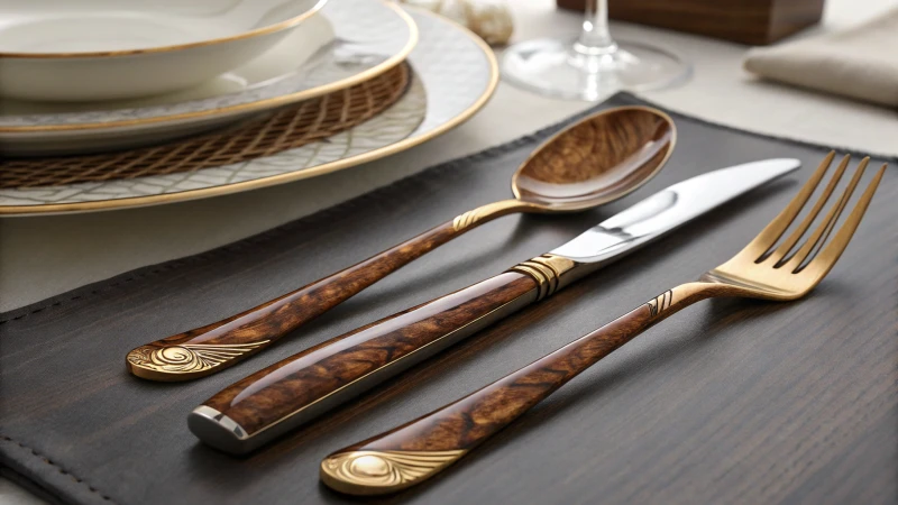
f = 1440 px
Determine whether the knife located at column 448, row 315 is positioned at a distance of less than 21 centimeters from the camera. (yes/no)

no

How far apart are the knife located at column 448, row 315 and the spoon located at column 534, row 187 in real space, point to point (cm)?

11.2 centimeters

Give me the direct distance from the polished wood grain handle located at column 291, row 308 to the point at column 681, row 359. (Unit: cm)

10.5 centimeters

